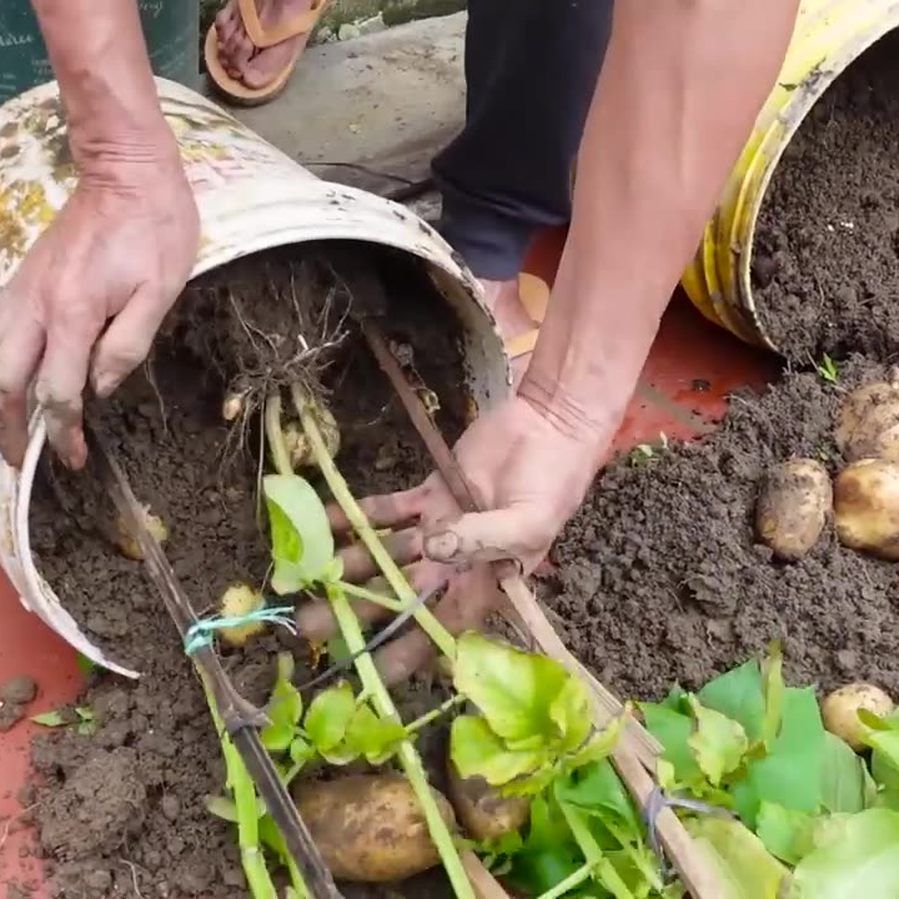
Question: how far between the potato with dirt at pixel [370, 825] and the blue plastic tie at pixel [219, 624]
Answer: roughly 12.2 cm

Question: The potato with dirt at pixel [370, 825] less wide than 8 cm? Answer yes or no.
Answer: yes

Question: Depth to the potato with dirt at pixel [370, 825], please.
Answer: roughly 89.6 cm

